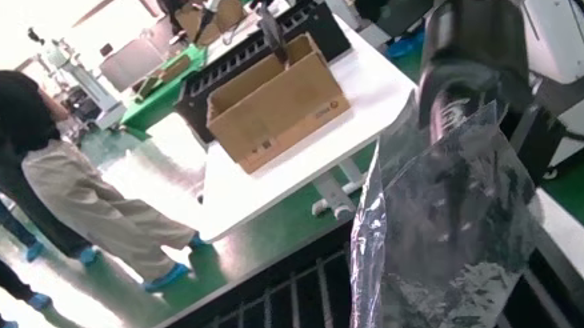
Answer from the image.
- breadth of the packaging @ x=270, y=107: 0.31 m.
